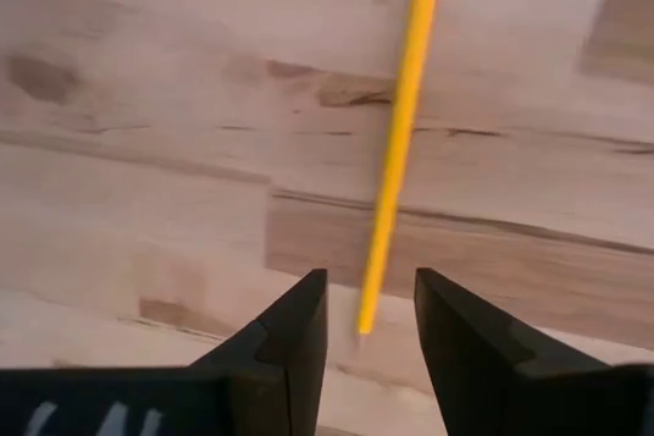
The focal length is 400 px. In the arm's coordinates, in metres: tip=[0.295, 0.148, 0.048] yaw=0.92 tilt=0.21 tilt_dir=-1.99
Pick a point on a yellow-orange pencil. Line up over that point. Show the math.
Yellow-orange pencil: at (384, 208)
Going straight down, the gripper lands at: (394, 209)
Error right in the picture ≈ -0.004 m
Error up in the picture ≈ 0.001 m
Picture right, in the arm's axes = (cos(yaw), sin(yaw)) = (cos(0.92), sin(0.92)) = (0.606, 0.796)
Picture up, in the arm's axes = (-sin(yaw), cos(yaw)) = (-0.796, 0.606)
Move = error right * picture right + error up * picture up = -0.004 * (0.606, 0.796) + 0.001 * (-0.796, 0.606) = (-0.003, -0.003) m
Goal = tip + move = (0.295, 0.148) + (-0.003, -0.003) = (0.292, 0.145) m
Distance to move = sqrt((-0.003)^2 + (-0.003)^2) = 0.004 m
Already lined up (within 0.02 m)? 0.004 < 0.02, so yes
